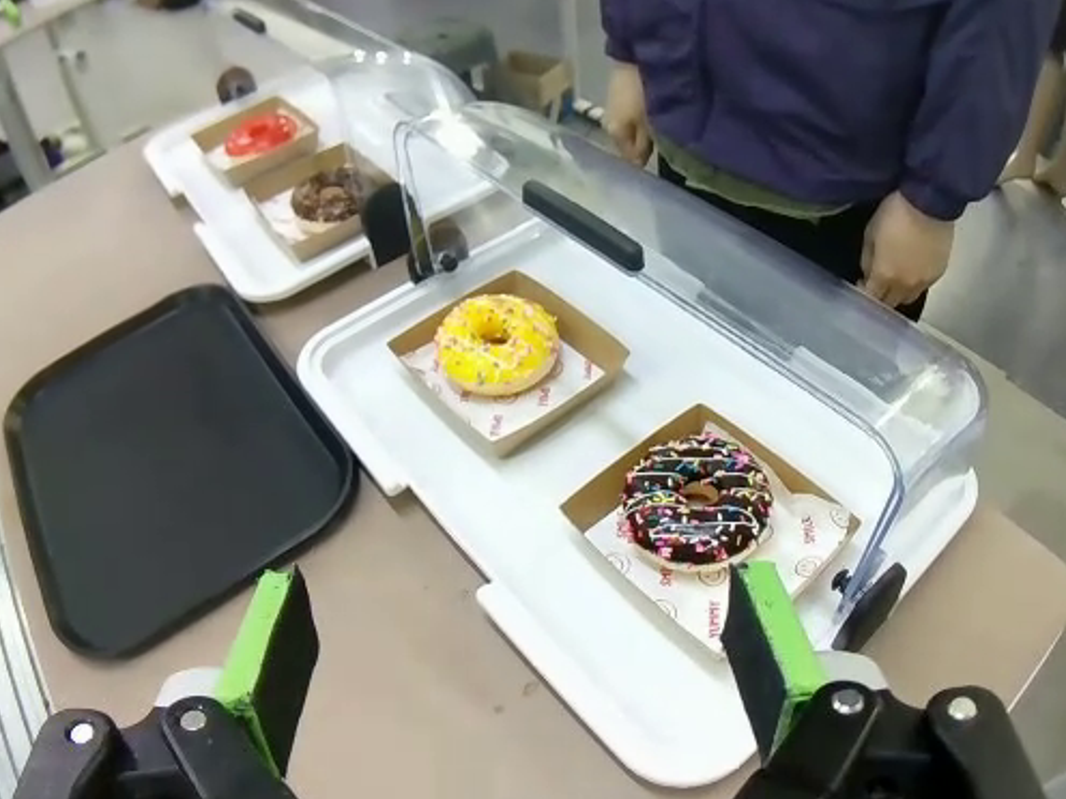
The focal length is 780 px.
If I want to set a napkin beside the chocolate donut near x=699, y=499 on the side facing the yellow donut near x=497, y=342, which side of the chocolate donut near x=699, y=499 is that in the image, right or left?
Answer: left
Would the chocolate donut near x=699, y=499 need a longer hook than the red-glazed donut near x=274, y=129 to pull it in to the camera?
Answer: no
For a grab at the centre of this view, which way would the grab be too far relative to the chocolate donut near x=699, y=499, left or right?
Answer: left
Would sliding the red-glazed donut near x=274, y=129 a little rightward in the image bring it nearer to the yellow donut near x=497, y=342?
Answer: yes
